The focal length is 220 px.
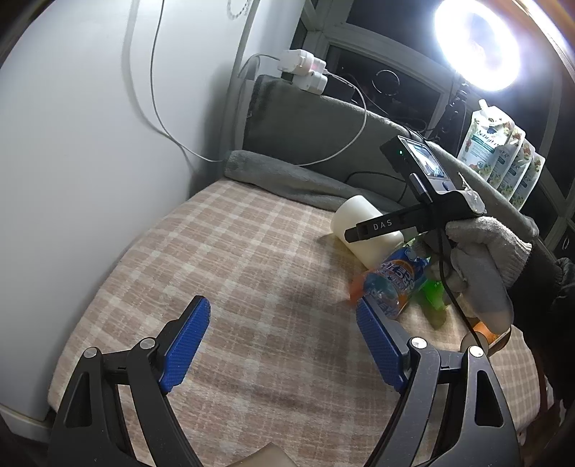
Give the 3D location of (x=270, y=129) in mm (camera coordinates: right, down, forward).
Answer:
(-26, -208, 385)

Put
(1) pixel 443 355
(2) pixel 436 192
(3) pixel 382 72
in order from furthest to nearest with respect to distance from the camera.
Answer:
(3) pixel 382 72 → (2) pixel 436 192 → (1) pixel 443 355

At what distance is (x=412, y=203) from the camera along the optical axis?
384 millimetres

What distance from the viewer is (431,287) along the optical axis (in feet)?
0.848

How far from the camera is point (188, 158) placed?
0.350 metres

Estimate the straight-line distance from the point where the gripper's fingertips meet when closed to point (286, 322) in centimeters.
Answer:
8.6

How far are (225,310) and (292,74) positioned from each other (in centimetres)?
40.9

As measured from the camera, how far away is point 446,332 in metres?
0.235

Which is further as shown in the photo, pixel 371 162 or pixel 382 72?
pixel 382 72

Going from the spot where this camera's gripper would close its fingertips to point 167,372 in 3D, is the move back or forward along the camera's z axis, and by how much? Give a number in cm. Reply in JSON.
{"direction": "back", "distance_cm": 7.0}

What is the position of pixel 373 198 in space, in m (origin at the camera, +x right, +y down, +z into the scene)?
(0.170, -0.077, 0.389)

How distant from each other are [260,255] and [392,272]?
15.4cm

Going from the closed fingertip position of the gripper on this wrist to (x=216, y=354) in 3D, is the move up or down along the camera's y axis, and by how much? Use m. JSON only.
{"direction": "down", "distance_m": 0.062}

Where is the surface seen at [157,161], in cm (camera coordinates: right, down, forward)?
(-18.3, -11.3, 26.9)

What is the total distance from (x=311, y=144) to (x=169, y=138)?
24.8 centimetres

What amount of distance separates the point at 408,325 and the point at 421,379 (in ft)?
0.744

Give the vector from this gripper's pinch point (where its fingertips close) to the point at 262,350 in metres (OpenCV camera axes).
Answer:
(-0.018, 0.063, 0.045)

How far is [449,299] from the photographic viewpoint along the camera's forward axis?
7.12 inches

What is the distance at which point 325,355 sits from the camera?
0.185 metres

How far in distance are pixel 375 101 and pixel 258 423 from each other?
1.247 meters

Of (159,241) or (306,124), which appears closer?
(159,241)

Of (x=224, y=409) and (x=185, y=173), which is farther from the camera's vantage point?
(x=185, y=173)

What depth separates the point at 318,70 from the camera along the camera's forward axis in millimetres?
307

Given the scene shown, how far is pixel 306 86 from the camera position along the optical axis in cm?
31.6

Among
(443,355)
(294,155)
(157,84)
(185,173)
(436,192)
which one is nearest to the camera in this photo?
(443,355)

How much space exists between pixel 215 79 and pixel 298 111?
0.530 feet

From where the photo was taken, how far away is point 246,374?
15.5 cm
